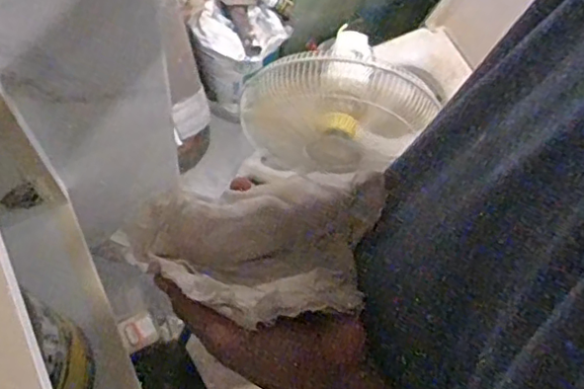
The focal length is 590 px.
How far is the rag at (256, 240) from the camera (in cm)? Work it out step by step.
Edges: (133, 223), (376, 221)
Actual span: about 16.5 cm
Span in the image = sqrt((376 - 133)^2 + (223 - 221)^2) = 243 px
Distance = focal length * actual span / span in the image = 590 * 16.5 / 243 = 40.1 cm
